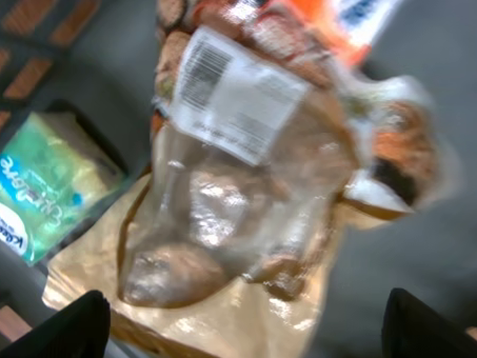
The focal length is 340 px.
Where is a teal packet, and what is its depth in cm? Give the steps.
Pixel: (51, 176)
Edges: (6, 146), (81, 221)
Size in the image = √((81 − 6)² + (221 − 146)²) = 106 px
Physical size ≈ 5.0 cm
Depth = focal length × physical size ÷ size in the image = 340 × 5.0 ÷ 106 = 16.0 cm
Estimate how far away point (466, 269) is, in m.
0.177
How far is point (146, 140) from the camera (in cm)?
18.1
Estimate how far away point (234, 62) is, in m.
0.130
